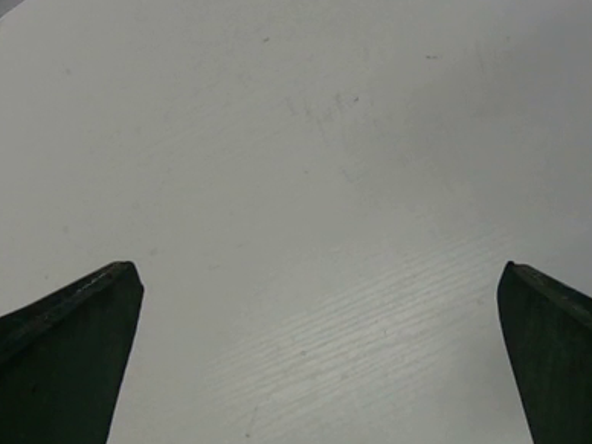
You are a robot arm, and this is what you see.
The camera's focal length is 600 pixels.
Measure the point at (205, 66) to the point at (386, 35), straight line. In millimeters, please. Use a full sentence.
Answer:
The segment joining the point at (205, 66) and the point at (386, 35) has a length of 136 millimetres.
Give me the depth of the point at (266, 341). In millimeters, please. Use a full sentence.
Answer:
Relative to the camera, the point at (266, 341) sits at a depth of 390 millimetres.
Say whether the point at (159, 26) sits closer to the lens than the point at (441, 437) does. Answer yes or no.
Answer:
no
